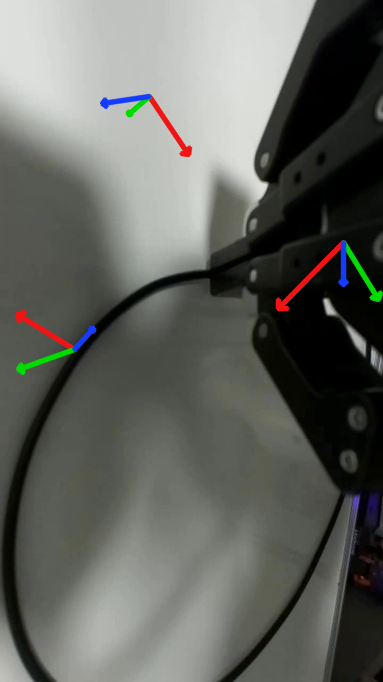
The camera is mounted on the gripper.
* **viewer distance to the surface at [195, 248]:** 17.2cm.
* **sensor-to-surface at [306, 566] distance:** 27.6cm.
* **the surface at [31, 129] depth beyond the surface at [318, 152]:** 2.7cm.
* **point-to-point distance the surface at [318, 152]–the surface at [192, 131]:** 9.3cm.
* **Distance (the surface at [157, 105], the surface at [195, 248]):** 5.6cm.
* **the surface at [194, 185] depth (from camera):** 16.9cm.
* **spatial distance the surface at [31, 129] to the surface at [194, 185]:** 7.1cm.
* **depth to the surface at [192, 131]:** 16.6cm.
